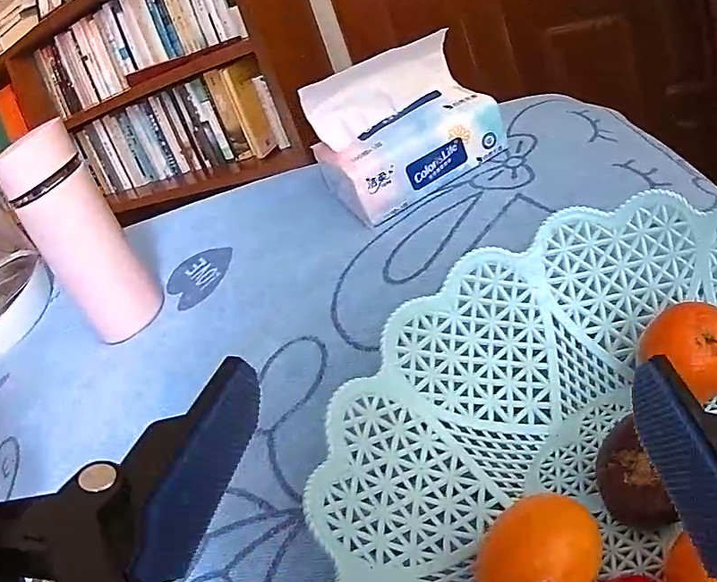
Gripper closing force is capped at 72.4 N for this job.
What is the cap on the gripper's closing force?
72.4 N

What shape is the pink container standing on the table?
A tall cylinder

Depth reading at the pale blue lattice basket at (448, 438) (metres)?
The distance between the camera and the pale blue lattice basket at (448, 438) comes out to 0.203 m.

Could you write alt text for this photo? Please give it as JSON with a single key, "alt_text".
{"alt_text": "A gripper reaches over a blue-covered table with a lattice basket of fruit, a pack of tissues and a pink bottle, with bookshelves behind."}

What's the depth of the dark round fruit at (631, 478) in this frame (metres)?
The estimated depth of the dark round fruit at (631, 478) from the camera is 0.152 m.

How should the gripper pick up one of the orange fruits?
Close gently around its sides so the fruit isn't squashed or bruised.

